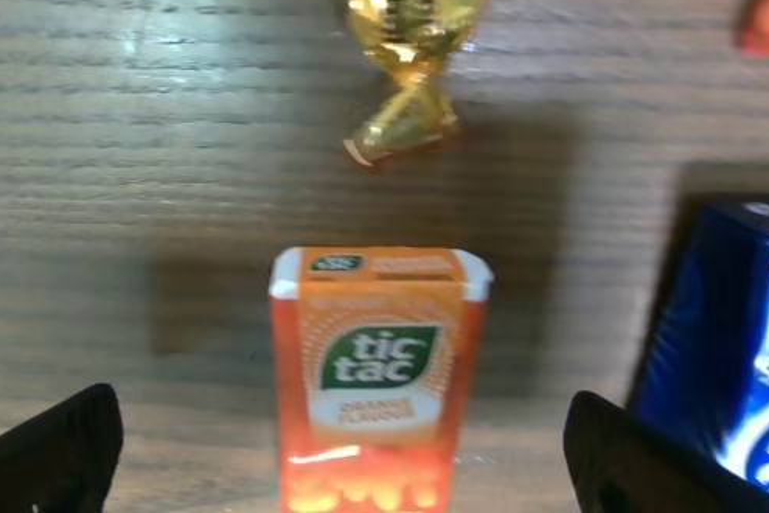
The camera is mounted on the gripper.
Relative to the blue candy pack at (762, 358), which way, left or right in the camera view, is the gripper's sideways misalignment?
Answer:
left
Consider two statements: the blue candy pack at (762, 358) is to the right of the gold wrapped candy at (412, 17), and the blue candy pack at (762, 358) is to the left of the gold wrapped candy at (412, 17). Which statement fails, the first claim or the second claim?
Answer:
the second claim
